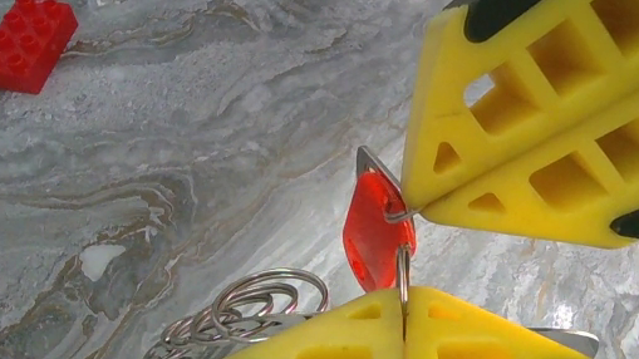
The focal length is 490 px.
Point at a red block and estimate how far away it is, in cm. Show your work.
Pixel: (26, 45)
Endpoints: (1, 88), (51, 0)
Size in the image = √((51 − 1)² + (88 − 0)²) = 101 px
Real size ≈ 6.5 cm
Depth = focal length × real size ÷ size in the image = 490 × 6.5 ÷ 101 = 31.5 cm
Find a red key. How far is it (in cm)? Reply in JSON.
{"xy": [372, 240], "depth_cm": 11.7}
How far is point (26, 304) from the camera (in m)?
0.243
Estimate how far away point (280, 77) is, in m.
0.349
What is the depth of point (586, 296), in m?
0.300
